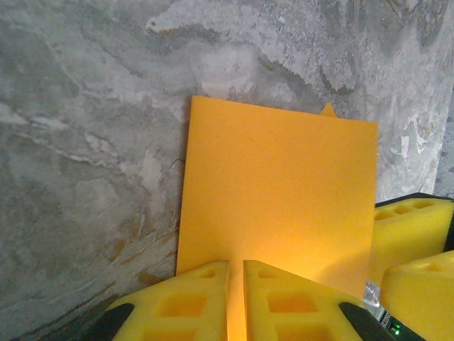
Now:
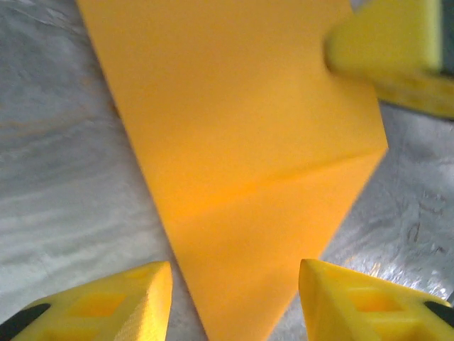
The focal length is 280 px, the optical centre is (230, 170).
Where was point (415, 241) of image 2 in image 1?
hidden
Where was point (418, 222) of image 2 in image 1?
hidden
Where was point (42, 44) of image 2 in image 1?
[66, 196]
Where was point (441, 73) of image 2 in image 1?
out of view
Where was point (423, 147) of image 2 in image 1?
hidden
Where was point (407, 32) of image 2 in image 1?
out of view
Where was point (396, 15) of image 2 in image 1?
out of view
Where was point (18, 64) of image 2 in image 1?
[15, 238]
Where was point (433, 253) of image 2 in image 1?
hidden
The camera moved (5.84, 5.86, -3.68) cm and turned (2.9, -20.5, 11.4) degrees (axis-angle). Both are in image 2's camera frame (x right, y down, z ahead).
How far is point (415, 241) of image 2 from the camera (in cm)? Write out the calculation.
Match in image 1: hidden, so can't triangulate
Depth ≈ 21.0 cm
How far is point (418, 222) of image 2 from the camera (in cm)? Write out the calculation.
Match in image 1: hidden, so can't triangulate
Depth ≈ 21.1 cm
